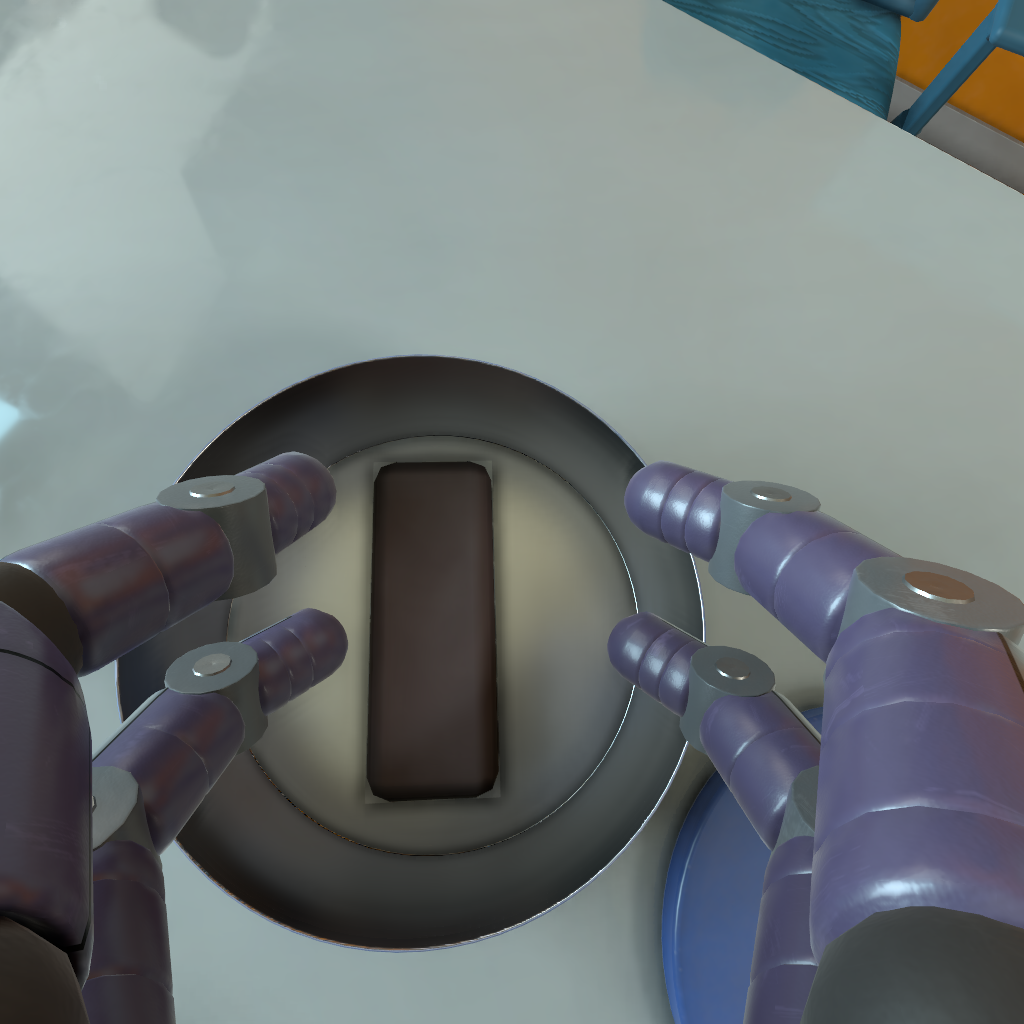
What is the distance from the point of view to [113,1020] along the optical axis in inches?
2.74

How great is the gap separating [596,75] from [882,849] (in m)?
0.44

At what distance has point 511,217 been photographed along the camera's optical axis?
1.094 ft

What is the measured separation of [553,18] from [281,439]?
34.0 centimetres

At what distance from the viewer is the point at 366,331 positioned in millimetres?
311

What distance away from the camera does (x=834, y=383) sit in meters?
0.32

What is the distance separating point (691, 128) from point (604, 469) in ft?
0.84

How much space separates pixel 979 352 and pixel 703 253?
0.546ft

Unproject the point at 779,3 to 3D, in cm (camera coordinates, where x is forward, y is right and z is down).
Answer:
(75.7, 35.1, -66.8)

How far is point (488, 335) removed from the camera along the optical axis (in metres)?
0.32

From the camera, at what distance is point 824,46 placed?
29.37 inches

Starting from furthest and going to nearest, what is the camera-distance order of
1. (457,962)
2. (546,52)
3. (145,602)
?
(546,52), (457,962), (145,602)

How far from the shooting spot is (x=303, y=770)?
0.26m

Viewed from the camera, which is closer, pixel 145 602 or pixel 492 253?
pixel 145 602

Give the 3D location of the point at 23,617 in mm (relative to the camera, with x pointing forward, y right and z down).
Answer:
(71, -61, 13)

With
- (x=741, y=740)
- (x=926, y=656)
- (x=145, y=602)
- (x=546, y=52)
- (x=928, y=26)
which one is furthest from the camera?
(x=928, y=26)

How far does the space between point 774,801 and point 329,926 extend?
0.480ft

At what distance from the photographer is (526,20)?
369mm

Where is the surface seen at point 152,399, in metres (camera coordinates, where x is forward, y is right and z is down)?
(0.296, -0.185, -0.058)

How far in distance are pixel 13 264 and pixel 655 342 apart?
1.147ft

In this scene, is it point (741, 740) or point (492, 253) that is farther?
point (492, 253)

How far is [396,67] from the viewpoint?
355 mm

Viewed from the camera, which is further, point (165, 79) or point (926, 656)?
point (165, 79)
